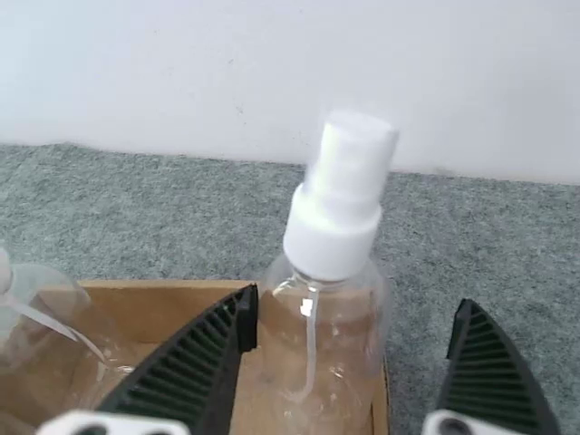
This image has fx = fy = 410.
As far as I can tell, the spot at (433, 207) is 13.9 in from the camera.
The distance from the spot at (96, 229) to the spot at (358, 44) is 10.7 in.
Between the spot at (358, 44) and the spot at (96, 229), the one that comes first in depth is the spot at (358, 44).
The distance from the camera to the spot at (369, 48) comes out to 12.5 in.
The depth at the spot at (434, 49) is 12.2 in.
